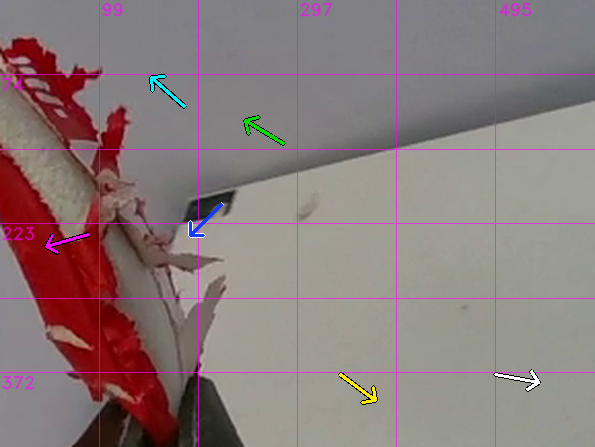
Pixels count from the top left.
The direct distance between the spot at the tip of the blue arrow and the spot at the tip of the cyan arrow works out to 27.7cm.
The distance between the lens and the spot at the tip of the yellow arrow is 65.8cm.
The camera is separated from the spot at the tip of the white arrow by 55.8cm.
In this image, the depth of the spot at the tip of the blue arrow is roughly 103.1cm.
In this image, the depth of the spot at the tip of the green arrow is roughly 83.3cm.
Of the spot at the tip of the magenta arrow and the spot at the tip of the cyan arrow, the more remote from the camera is the spot at the tip of the cyan arrow.
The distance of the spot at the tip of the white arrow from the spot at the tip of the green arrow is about 40.8cm.
